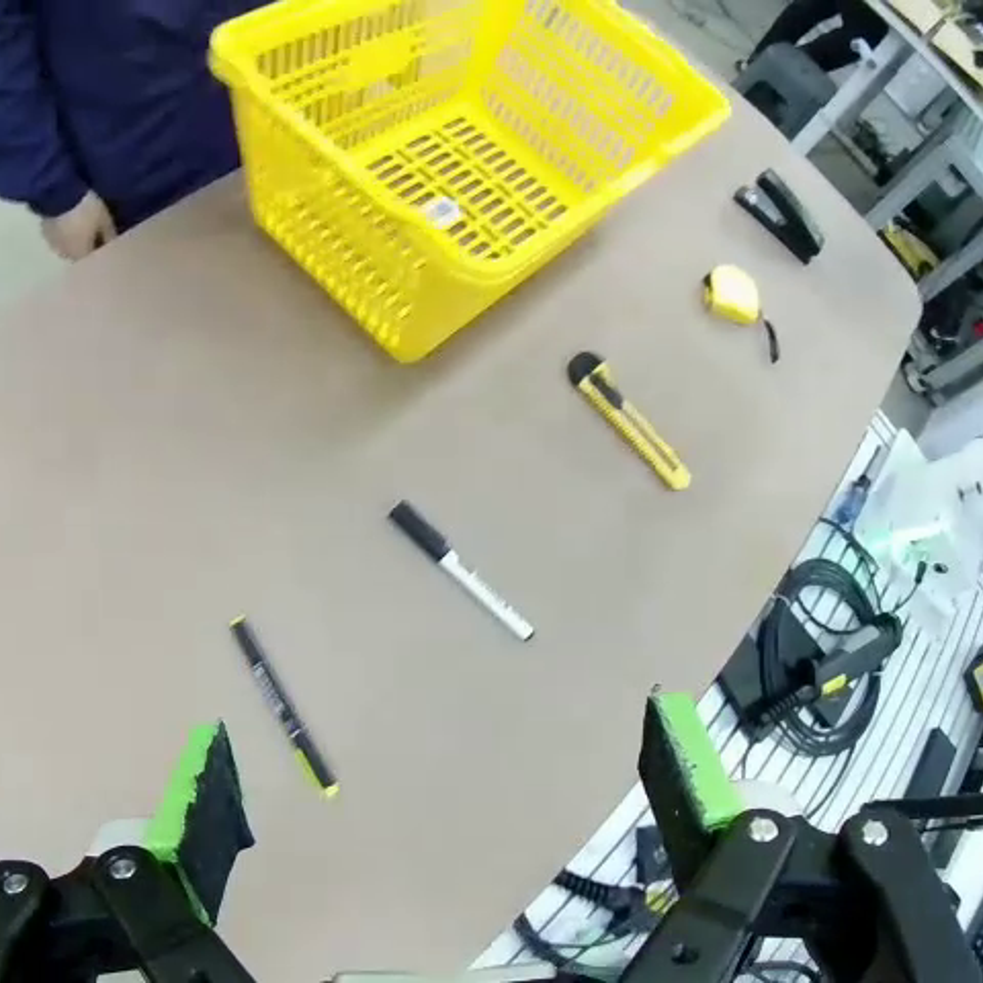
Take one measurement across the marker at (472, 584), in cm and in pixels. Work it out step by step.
Actual span ≈ 13.8 cm
Edge pixels: (394, 506), (527, 639)
Apparent span = sqrt((527 - 394)^2 + (639 - 506)^2) = 188 px
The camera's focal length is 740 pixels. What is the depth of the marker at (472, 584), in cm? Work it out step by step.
Distance = focal length * actual span / apparent span = 740 * 13.8 / 188 = 54.3 cm
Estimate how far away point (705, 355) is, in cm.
66.4
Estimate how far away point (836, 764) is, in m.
0.725
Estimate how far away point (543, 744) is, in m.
0.514
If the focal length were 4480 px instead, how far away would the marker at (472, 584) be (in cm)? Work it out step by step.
Distance = focal length * actual span / apparent span = 4480 * 13.8 / 188 = 328.9 cm
